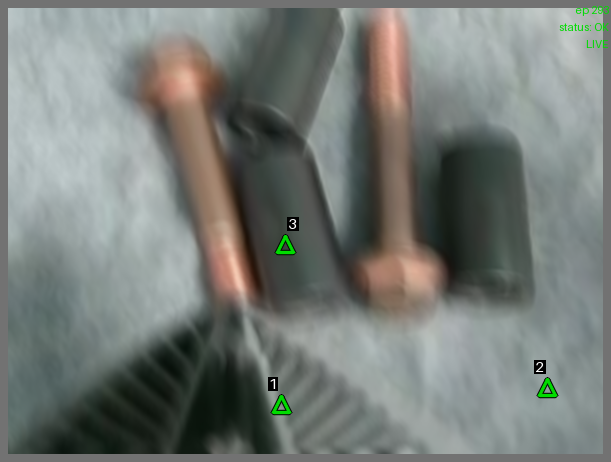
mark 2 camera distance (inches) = 7
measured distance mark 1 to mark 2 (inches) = 4
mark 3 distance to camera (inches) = 7
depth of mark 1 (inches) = 4
